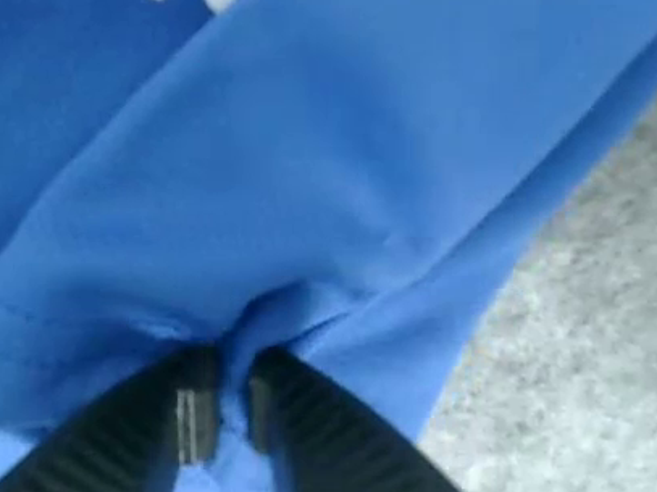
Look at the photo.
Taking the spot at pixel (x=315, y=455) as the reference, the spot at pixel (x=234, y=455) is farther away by 2.5 centimetres.
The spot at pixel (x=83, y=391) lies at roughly 11.4 centimetres from the camera.
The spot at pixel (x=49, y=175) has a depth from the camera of 9.6 centimetres.
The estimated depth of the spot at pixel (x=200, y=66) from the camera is 9.7 centimetres.
